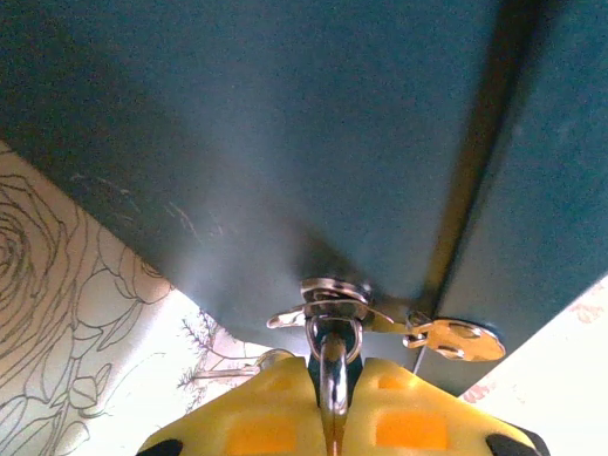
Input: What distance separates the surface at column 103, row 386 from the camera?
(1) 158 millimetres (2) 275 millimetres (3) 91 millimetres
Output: (3) 91 millimetres
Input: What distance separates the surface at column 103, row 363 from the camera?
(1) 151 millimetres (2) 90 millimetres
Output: (2) 90 millimetres
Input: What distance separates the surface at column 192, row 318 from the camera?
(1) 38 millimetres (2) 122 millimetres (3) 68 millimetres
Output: (2) 122 millimetres
